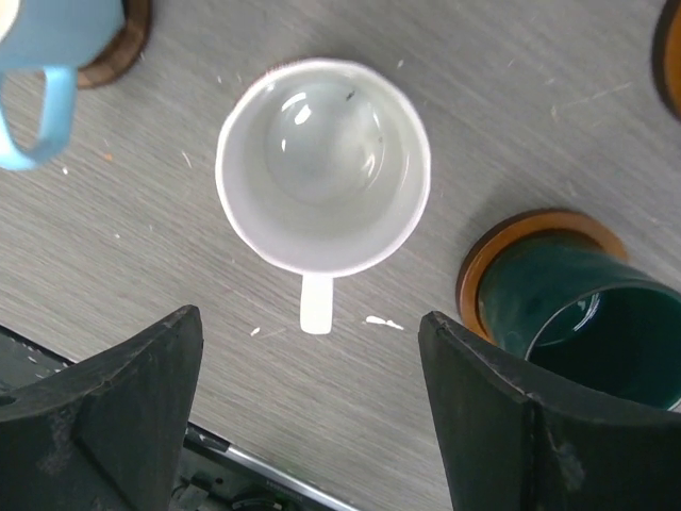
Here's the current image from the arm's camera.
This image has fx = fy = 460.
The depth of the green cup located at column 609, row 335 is 28 cm.
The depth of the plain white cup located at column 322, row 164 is 28 cm.
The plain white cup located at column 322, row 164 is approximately 9 cm in width.
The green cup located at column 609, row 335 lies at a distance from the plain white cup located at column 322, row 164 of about 20 cm.
